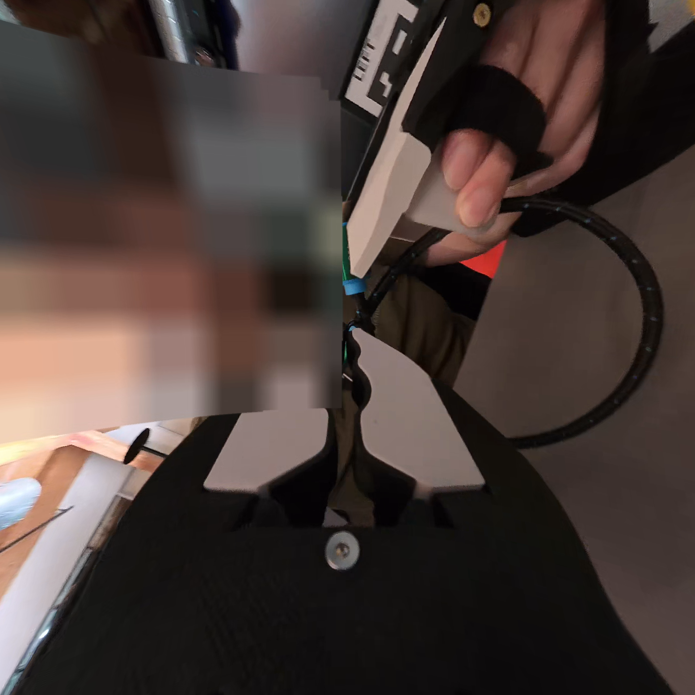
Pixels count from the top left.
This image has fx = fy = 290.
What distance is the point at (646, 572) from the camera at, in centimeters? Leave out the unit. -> 12.4
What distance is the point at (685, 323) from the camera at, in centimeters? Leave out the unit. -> 15.1
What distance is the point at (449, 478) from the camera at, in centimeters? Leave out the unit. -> 6.6
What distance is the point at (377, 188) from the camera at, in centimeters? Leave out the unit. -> 11.6
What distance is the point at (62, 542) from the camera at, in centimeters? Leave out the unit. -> 381.6
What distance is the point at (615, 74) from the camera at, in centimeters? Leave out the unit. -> 12.0
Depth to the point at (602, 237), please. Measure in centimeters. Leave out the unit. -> 13.0
